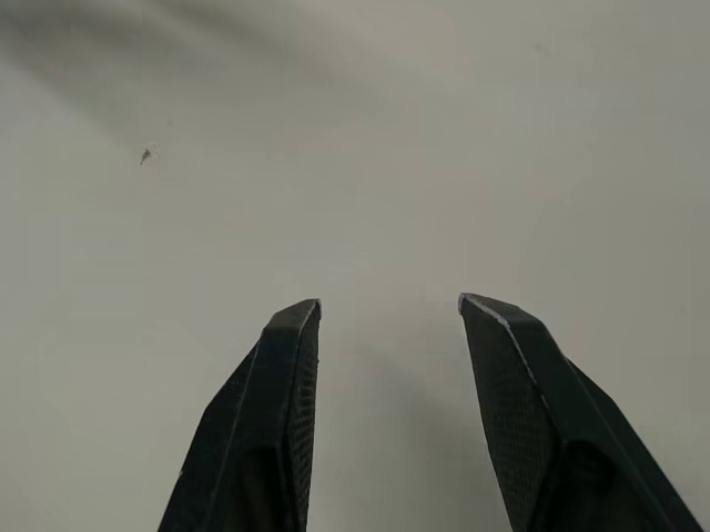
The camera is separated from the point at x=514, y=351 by 7 centimetres.
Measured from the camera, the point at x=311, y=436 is 8 centimetres away.
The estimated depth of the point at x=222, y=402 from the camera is 7 centimetres.
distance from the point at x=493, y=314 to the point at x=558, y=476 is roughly 3 centimetres
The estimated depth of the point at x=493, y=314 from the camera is 8 centimetres.
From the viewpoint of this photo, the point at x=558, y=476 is 6 centimetres away.
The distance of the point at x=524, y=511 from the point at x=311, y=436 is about 4 centimetres.
